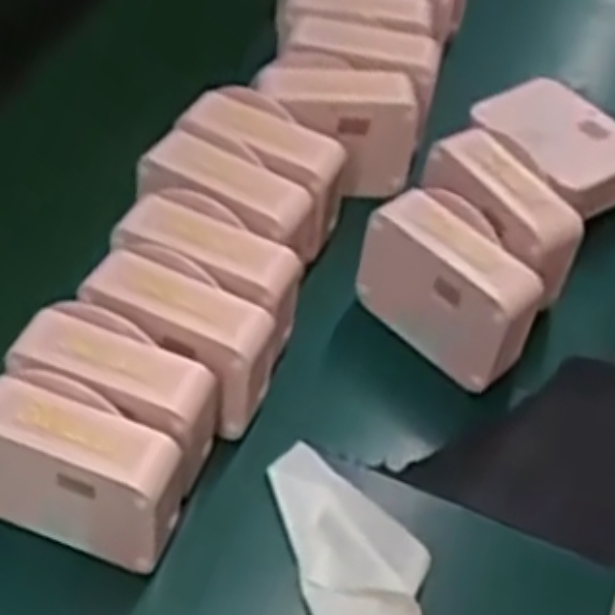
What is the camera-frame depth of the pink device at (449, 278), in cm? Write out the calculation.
Edges: (367, 225), (522, 349)
True span parallel to the image plane ≈ 14.3 cm
Span in the image = √((522 − 367)² + (349 − 225)²) = 198 px
Focal length ≈ 1140 px
Distance = focal length × true span / span in the image = 1140 × 14.3 / 198 = 82.3 cm
